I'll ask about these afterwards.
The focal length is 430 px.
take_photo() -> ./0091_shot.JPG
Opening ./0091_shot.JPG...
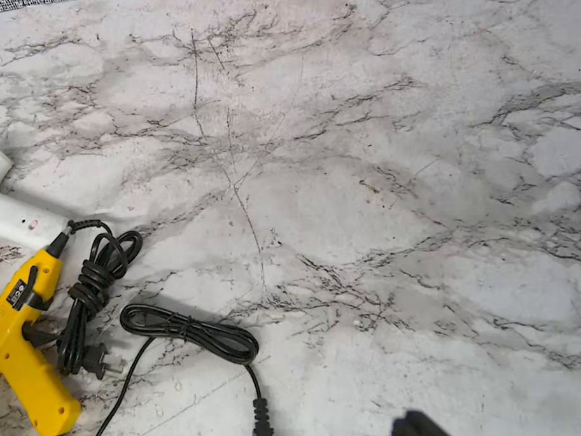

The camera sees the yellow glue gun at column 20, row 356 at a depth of 305 millimetres.
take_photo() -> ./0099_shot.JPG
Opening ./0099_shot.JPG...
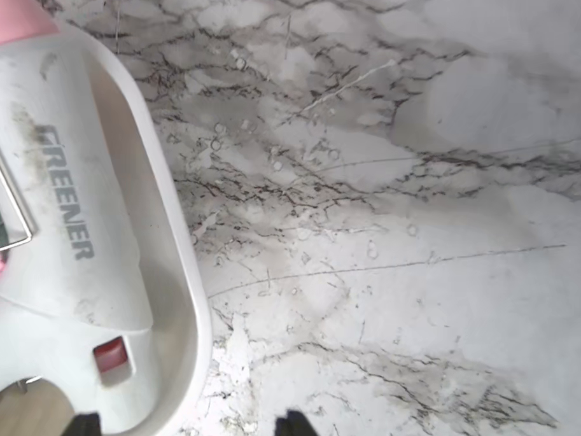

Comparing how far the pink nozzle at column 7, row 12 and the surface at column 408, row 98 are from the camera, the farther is the surface at column 408, row 98.
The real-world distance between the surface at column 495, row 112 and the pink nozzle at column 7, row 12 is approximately 226 millimetres.
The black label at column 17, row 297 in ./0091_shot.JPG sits 316 millimetres from the camera.
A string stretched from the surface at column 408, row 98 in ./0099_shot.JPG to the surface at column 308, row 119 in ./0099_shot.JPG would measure 51 millimetres.
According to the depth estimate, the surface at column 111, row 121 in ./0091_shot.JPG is 419 millimetres from the camera.
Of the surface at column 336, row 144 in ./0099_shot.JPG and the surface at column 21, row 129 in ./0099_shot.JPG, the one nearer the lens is the surface at column 21, row 129 in ./0099_shot.JPG.
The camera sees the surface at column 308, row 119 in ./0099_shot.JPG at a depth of 225 millimetres.
